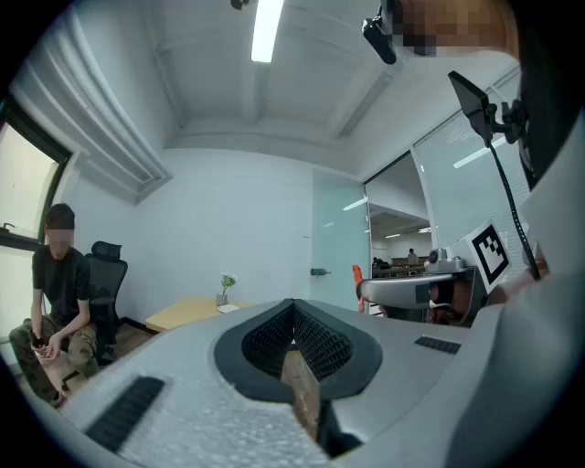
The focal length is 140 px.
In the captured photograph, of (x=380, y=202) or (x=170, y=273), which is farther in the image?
(x=380, y=202)

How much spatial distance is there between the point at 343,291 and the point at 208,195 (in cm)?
210.4

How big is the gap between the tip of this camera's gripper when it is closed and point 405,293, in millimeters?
103

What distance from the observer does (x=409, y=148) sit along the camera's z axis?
129.9 centimetres

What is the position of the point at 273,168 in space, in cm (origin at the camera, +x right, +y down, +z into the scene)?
(-26.5, -88.6, 179.1)

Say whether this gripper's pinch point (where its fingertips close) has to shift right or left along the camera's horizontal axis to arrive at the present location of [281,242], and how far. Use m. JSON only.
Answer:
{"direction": "left", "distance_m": 0.140}

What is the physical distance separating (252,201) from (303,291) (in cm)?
125.9

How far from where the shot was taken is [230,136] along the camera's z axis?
6.271ft

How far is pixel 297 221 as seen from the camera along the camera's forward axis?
67.84 inches

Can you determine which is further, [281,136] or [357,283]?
[281,136]

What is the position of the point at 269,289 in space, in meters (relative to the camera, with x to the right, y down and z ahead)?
(-0.273, 0.648, 1.501)

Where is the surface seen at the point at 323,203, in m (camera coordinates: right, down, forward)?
(0.406, -0.399, 1.816)

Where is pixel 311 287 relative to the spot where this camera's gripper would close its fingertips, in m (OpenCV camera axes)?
(0.211, 0.607, 1.479)

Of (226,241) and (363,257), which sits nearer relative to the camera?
(226,241)

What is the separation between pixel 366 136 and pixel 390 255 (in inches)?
166.53

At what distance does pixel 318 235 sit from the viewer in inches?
67.90

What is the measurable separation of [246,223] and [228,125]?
1.872 meters

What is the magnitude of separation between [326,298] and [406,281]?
1.708 m

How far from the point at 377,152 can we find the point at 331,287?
7.027 feet

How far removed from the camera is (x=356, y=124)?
7.278ft

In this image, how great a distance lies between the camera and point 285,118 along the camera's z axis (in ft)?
7.031

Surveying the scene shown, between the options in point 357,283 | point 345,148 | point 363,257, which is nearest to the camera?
point 357,283

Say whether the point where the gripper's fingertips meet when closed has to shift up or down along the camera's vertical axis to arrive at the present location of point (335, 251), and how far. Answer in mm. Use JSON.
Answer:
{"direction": "down", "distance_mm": 193}

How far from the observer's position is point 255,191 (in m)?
1.674

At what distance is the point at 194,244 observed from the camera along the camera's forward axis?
4.589ft

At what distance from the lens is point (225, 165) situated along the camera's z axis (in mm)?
1647

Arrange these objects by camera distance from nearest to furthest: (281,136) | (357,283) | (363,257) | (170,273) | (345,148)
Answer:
(357,283)
(170,273)
(363,257)
(281,136)
(345,148)
